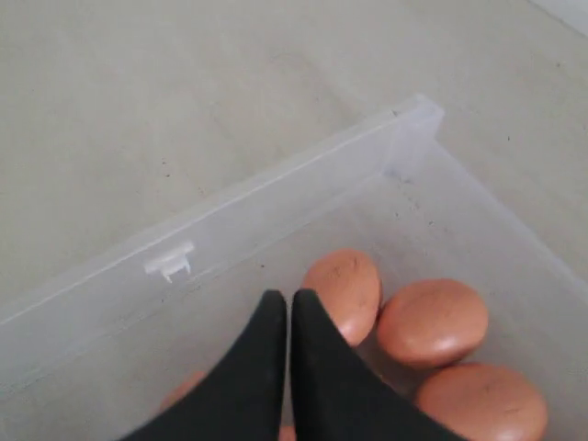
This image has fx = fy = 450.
<question>Locate any eggs with one point. Format: JSON</question>
<answer>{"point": [432, 321]}</answer>
<question>Quick one: depth of the surface at 490,361, in cm? Format: JSON</question>
<answer>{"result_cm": 25.8}</answer>
<question>Answer this for the image: the surface at 205,343 closer to the camera than the surface at 207,128? Format: JSON</question>
<answer>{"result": true}</answer>
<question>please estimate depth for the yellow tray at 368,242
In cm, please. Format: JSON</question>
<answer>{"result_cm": null}</answer>
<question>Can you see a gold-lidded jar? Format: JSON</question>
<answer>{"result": false}</answer>
